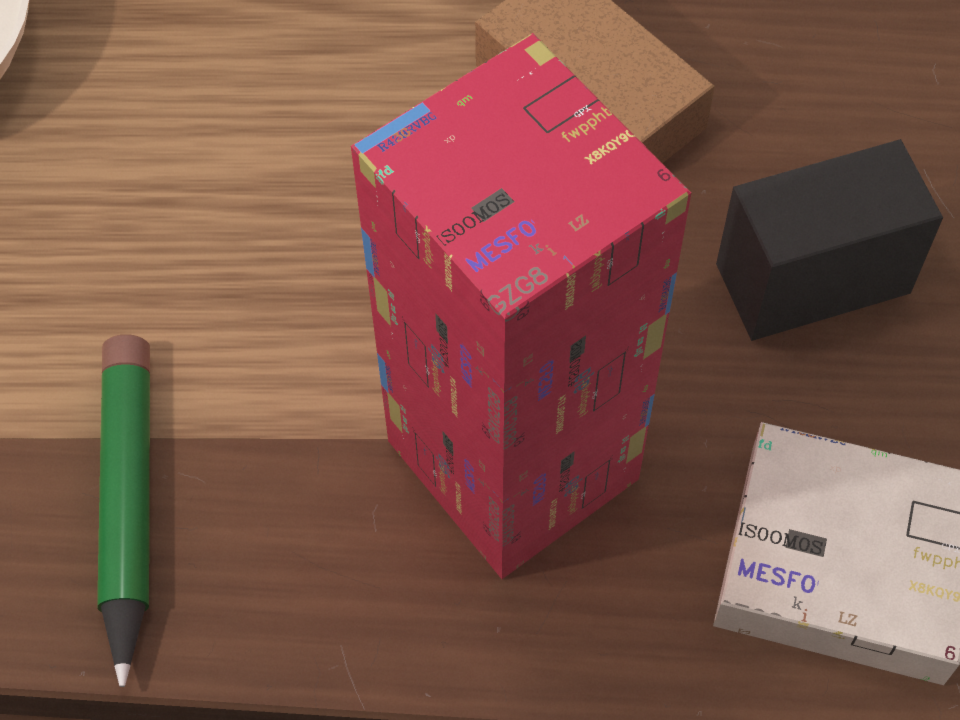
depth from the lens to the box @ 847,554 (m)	0.62
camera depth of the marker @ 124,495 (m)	0.64
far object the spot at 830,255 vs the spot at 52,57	spot at 52,57
